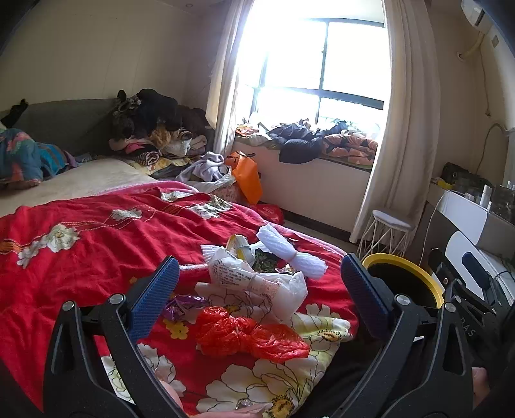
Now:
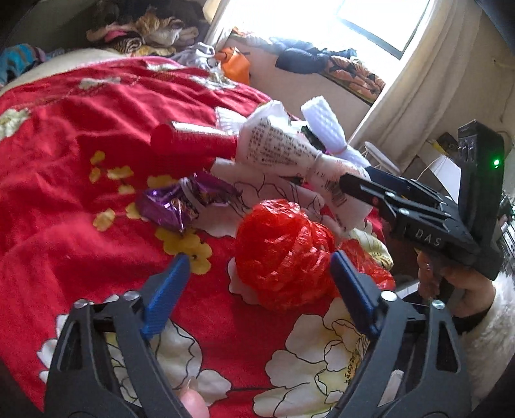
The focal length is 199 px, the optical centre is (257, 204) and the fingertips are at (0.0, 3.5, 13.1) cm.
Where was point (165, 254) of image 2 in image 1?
[166, 329]
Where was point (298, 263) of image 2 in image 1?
[213, 334]
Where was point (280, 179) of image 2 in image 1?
[237, 291]
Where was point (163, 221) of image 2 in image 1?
[166, 316]
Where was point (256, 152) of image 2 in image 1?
[217, 279]
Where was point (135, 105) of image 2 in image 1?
[152, 245]
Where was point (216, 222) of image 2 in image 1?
[194, 316]
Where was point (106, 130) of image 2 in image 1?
[136, 265]
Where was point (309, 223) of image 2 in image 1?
[228, 317]
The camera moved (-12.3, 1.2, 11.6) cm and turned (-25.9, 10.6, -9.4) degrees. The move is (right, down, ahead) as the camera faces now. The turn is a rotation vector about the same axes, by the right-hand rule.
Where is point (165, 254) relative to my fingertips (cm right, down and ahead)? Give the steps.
In image 1: (166, 329)
Lens distortion: too large to triangulate
Estimated depth ≈ 11.3 cm
Right of the camera ≈ -5.8 cm
Down from the camera ≈ 3.1 cm
From the fingertips = (right, down, depth) - fingertips = (-5.8, 3.1, 11.3) - (0.0, 3.5, 13.1) = (-5.8, -0.4, -1.8) cm
If I closed now, would that point be between the fingertips? no
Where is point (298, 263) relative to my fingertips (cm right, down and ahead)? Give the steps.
In image 1: (213, 334)
Lens distortion: too large to triangulate
Estimated depth ≈ 9.8 cm
Right of the camera = (x - centre x) * depth / focal length = (298 - 257) * 9.8 / 199 = 2.0 cm
Down from the camera = (y - centre y) * depth / focal length = (263 - 204) * 9.8 / 199 = 2.9 cm
From the fingertips = (right, down, depth) - fingertips = (2.0, 2.9, 9.8) - (0.0, 3.5, 13.1) = (2.0, -0.6, -3.3) cm
If I closed now, would that point be between the fingertips? maybe
